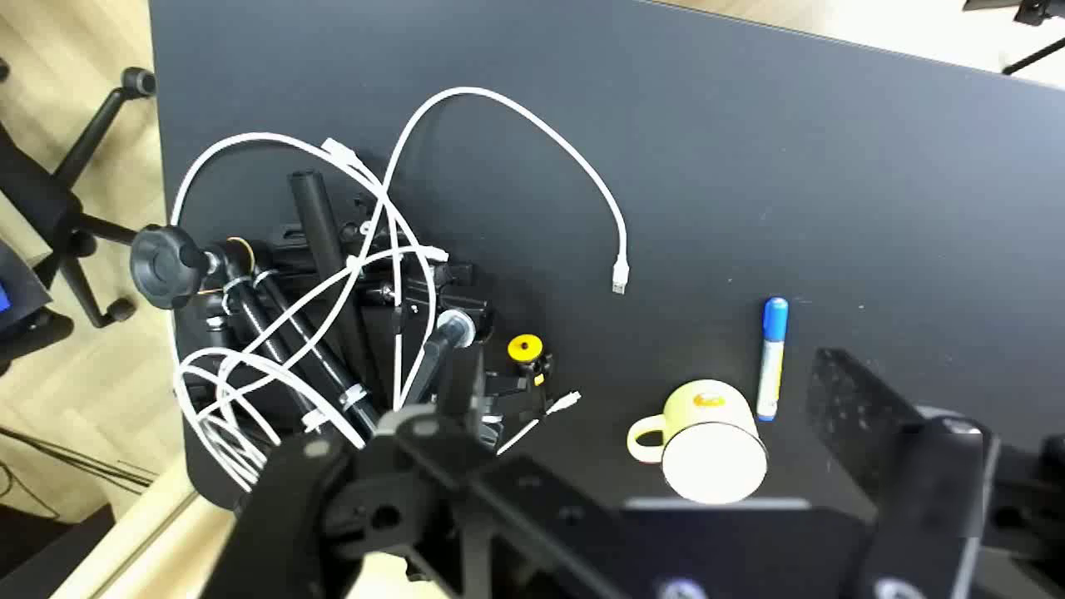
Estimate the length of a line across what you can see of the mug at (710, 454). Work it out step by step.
Actual size ≈ 12.2 cm
Edge pixels: (666, 400), (745, 497)
Size in pixels = √((745 − 666)² + (497 − 400)²) = 125 px
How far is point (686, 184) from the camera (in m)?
0.55
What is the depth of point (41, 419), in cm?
193.3
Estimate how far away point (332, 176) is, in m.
0.59
